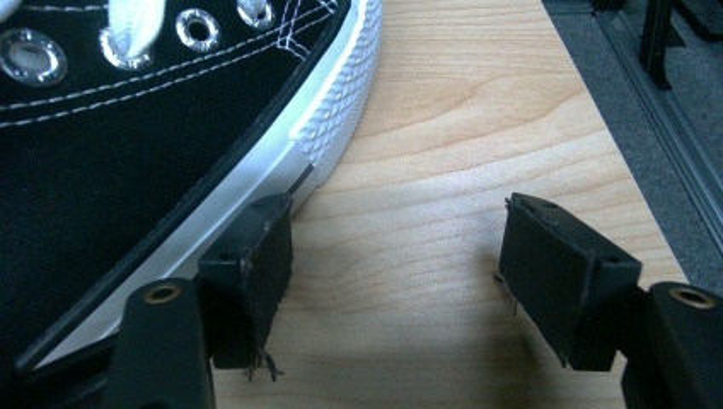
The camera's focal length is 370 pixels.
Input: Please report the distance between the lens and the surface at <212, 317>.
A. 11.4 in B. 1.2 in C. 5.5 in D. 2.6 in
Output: D.
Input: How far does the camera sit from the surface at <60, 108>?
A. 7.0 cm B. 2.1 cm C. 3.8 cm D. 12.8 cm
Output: A.
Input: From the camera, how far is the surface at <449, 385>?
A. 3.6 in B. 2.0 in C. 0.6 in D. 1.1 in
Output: A.
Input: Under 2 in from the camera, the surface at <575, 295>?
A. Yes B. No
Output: B.
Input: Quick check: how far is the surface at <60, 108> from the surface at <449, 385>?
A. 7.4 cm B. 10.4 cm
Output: B.
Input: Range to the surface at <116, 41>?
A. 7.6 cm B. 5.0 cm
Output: A.
